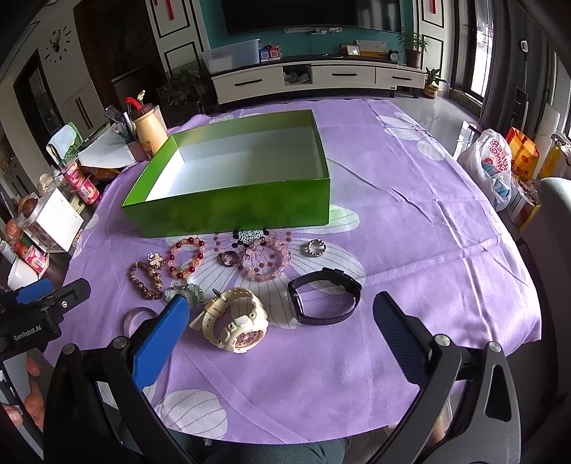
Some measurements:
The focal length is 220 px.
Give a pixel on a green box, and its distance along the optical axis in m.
(228,211), 0.251 meters
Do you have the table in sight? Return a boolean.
true
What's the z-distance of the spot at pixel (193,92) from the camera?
approx. 1.594 meters
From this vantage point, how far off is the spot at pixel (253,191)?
approx. 0.225 meters
